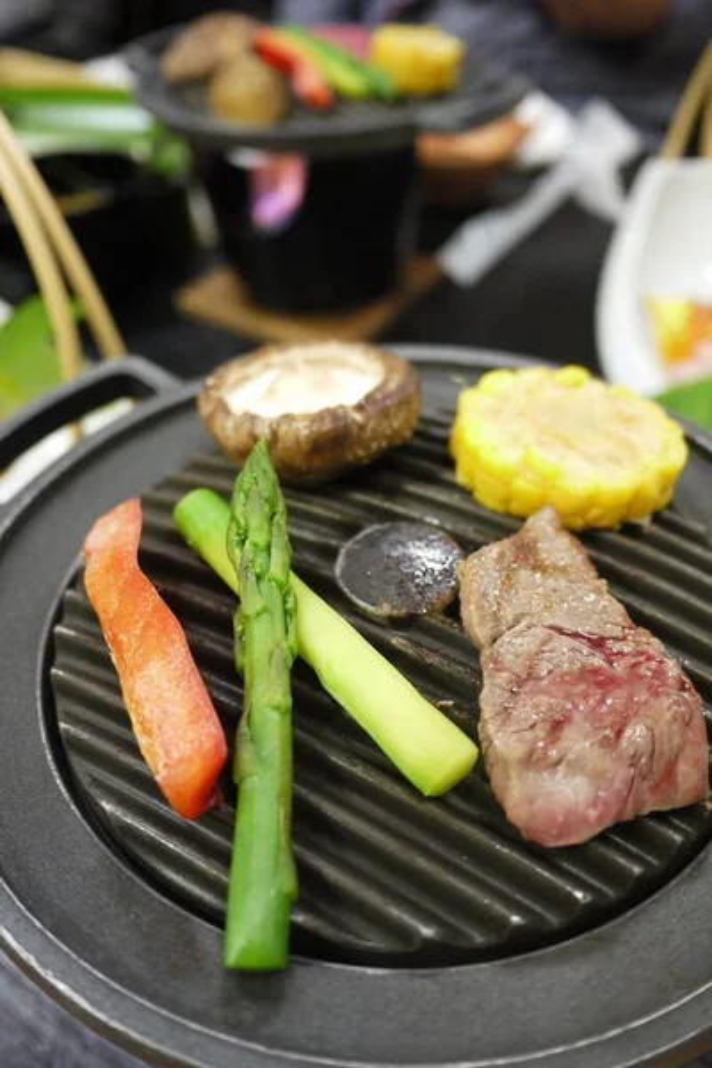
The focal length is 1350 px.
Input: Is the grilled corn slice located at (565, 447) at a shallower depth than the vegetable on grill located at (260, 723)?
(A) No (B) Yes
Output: (A) No
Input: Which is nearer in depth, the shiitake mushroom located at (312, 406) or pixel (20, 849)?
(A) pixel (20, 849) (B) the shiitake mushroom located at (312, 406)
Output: (A) pixel (20, 849)
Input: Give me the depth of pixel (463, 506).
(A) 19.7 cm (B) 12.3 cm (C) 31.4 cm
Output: (C) 31.4 cm
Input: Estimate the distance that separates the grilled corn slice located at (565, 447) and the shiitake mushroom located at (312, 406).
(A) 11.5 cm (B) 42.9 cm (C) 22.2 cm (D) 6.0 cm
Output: (D) 6.0 cm
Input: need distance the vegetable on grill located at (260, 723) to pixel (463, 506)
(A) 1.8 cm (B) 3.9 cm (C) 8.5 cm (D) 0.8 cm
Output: (C) 8.5 cm
